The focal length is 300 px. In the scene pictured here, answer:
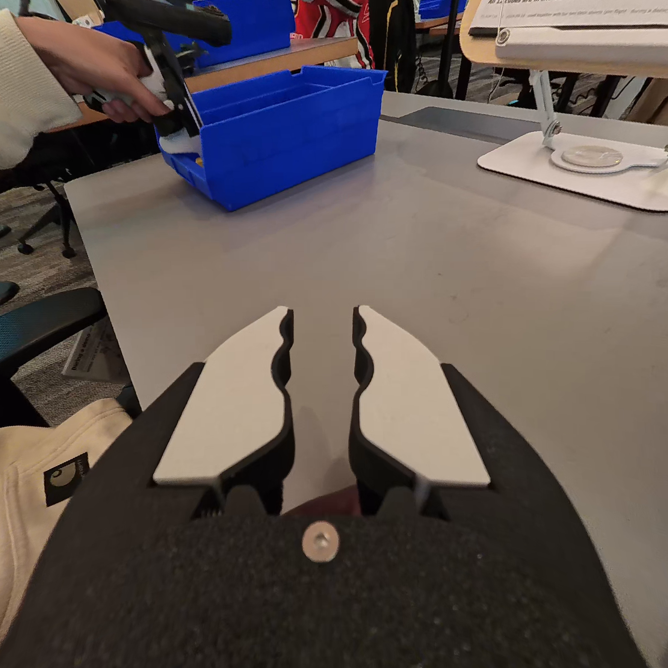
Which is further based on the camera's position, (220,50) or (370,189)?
(220,50)

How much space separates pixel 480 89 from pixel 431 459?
4.324 metres

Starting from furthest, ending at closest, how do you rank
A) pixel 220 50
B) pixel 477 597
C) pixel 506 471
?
pixel 220 50, pixel 506 471, pixel 477 597

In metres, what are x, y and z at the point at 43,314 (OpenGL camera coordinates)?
(-0.342, 0.023, -0.345)

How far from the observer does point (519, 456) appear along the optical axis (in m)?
0.069

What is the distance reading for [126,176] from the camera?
544mm

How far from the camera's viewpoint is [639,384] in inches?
7.69

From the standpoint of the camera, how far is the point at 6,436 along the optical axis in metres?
0.279

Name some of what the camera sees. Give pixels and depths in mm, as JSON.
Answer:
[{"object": "blue box", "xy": [287, 155], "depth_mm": 398}, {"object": "white stand", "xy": [588, 167], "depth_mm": 378}, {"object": "grey table", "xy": [432, 284], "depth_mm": 275}]

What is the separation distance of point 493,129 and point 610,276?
395 millimetres

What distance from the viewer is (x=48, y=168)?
1568 millimetres

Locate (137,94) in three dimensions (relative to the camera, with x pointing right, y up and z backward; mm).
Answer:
(-231, 281, -347)

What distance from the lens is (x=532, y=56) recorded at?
30.6 cm

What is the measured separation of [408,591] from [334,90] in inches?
19.13

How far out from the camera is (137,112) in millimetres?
375

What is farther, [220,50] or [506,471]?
[220,50]

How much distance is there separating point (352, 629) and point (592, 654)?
0.031 metres

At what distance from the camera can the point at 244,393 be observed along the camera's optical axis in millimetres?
82
